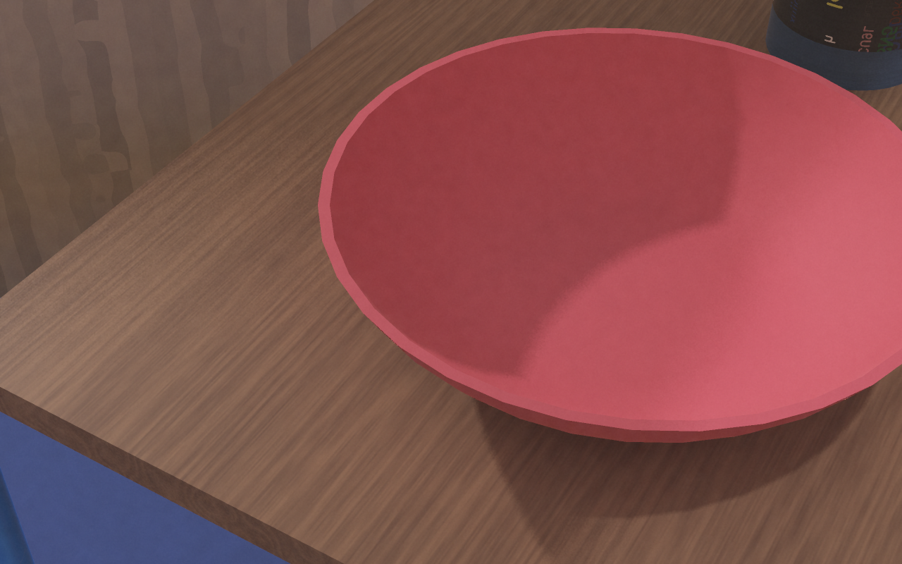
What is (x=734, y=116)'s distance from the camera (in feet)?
1.252

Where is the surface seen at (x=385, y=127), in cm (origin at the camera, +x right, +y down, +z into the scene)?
(-1.8, -4.3, 36.0)

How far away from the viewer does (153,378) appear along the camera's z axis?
1.091ft

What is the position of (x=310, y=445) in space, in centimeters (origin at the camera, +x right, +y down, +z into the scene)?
(-3.4, 4.0, 31.6)

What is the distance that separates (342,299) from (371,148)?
0.042 m

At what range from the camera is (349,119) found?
0.419 metres

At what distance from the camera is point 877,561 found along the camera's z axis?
0.291 m

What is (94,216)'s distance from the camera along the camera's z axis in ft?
3.083

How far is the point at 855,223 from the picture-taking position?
1.149ft

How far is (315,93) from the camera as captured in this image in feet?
1.410

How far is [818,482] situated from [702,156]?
11.4 centimetres

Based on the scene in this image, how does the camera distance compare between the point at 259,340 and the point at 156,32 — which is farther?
the point at 156,32

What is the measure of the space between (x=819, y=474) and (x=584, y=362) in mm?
64

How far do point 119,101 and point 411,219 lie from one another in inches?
22.68

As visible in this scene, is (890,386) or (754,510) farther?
(890,386)

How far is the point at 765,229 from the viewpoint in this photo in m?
0.367

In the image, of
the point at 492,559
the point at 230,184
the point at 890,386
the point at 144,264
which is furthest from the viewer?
the point at 230,184

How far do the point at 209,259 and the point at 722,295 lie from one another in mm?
144

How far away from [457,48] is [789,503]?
0.213 m

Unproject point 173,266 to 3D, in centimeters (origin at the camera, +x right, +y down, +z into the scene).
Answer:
(-7.8, -0.4, 36.5)

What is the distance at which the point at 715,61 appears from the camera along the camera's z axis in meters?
0.383

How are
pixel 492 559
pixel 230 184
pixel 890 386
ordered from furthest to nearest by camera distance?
pixel 230 184, pixel 890 386, pixel 492 559

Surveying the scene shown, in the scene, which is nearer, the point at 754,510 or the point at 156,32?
the point at 754,510
